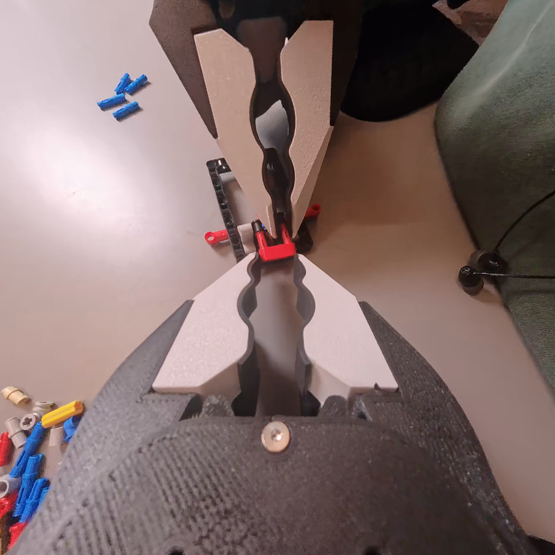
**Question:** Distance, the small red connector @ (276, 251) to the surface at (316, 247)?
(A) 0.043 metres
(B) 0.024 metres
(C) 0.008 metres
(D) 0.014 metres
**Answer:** (A)

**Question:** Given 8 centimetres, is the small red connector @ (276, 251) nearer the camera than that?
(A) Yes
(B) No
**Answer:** (B)

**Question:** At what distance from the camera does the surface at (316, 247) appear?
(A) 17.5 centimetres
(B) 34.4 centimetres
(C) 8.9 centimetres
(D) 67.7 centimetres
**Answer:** (A)

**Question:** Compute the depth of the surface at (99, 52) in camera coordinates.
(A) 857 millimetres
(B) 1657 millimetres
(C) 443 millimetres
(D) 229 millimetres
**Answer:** (D)

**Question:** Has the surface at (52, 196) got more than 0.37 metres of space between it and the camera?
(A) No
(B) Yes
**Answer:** (A)

